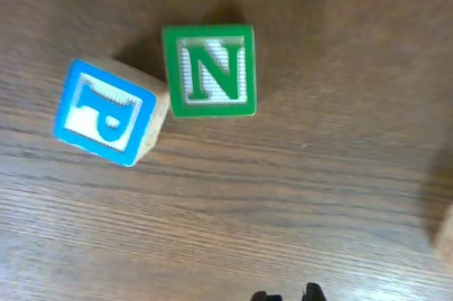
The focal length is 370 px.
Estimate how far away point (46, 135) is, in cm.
16.0
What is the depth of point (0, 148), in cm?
16.1
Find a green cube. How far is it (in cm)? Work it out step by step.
Position in the image: (207, 50)
Opposite edges: (208, 26), (210, 117)
Apparent size = √((210 − 208)² + (117 − 26)²) = 91 px
Real size ≈ 3.0 cm
Depth = focal length × real size / apparent size = 370 × 3.0 / 91 = 12.2 cm
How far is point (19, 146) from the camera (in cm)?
16.1
